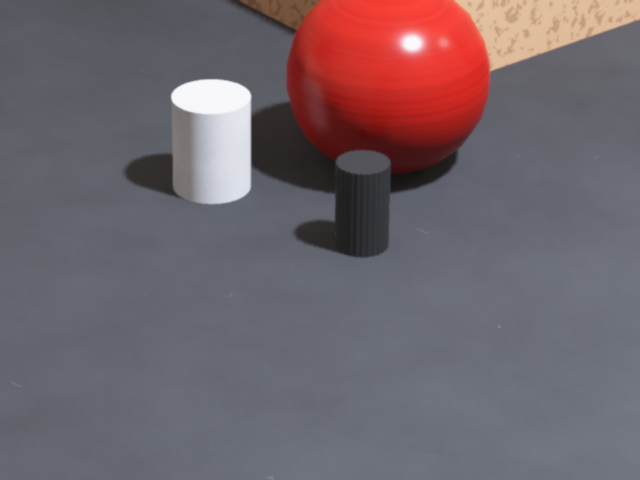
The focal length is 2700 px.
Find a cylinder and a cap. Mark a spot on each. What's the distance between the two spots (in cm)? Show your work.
Cylinder: at (211, 141), depth ≈ 89.7 cm
Cap: at (362, 203), depth ≈ 86.7 cm
Gap across the image ≈ 5.4 cm
Depth gap = 89.7 − 86.7 = 3.0 cm
Total distance = √(gap across the image² + depth gap²) = √(5.4² + 3.0²) = 6.2 cm
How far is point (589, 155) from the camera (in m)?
0.944
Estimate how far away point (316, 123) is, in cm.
90.6
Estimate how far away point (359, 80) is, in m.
0.891
